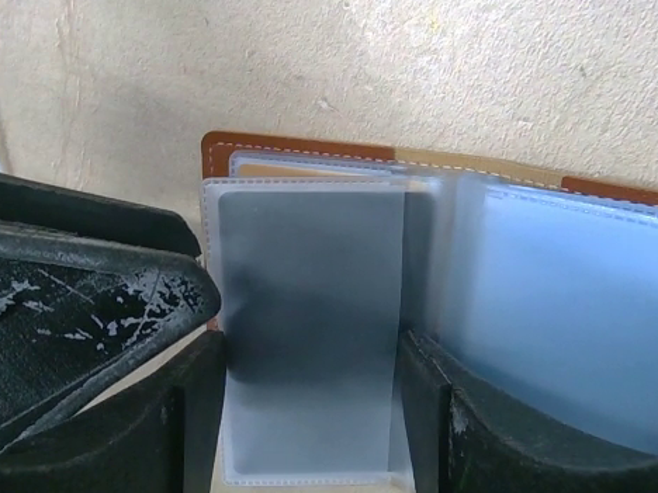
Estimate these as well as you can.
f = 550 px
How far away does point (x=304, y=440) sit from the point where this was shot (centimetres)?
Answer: Roughly 15.7cm
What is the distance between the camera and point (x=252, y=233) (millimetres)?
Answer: Roughly 139mm
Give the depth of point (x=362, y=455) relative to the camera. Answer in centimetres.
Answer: Roughly 15.9cm
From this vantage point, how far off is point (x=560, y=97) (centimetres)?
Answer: Roughly 12.5cm
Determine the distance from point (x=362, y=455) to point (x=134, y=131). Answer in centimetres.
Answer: Roughly 12.7cm
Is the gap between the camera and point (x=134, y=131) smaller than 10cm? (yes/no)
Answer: No
